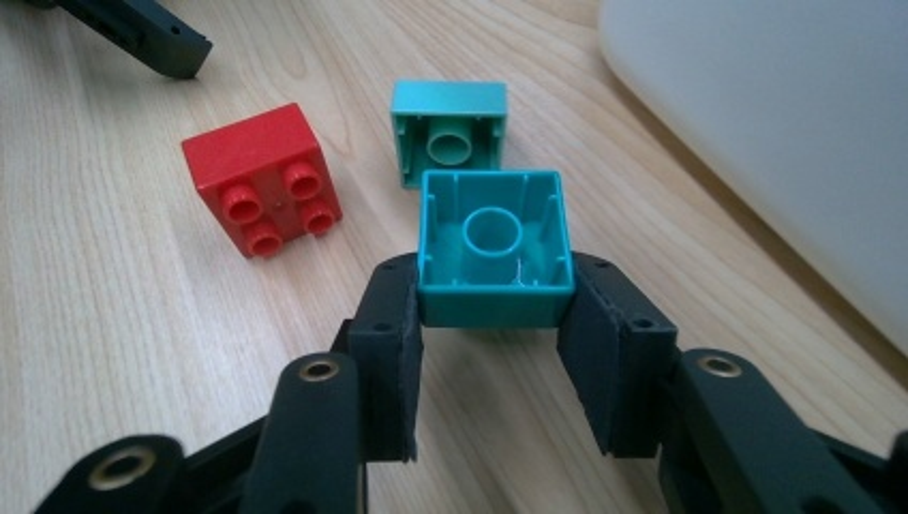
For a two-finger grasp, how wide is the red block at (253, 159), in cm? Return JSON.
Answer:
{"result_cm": 3.0}
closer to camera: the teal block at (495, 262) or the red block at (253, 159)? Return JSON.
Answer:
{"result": "teal block"}
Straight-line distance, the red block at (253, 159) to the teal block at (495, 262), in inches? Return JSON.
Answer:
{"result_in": 2.7}
